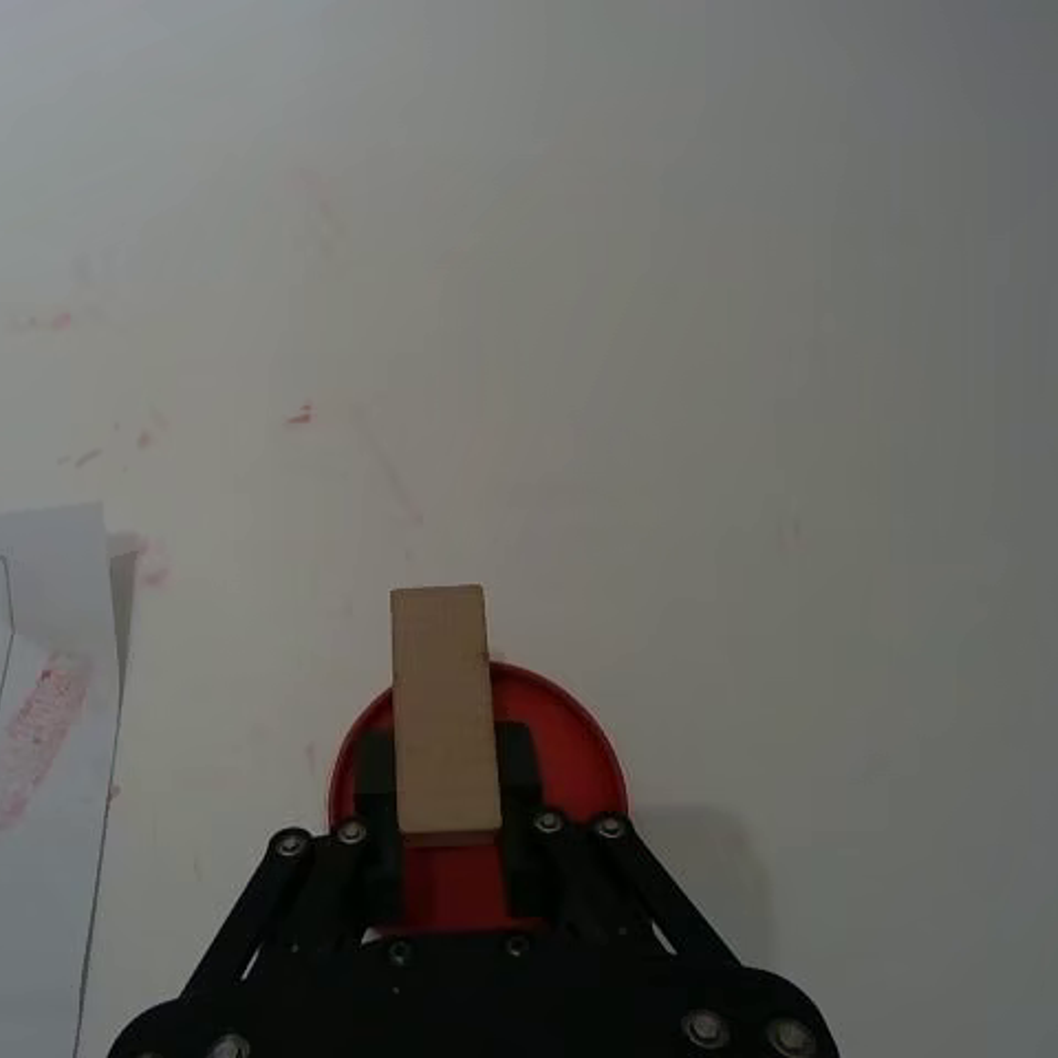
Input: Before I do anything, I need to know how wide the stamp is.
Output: Roughly 1.8 centimetres.
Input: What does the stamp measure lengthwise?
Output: Roughly 4.9 centimetres.
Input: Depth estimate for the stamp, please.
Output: Roughly 16.3 centimetres.
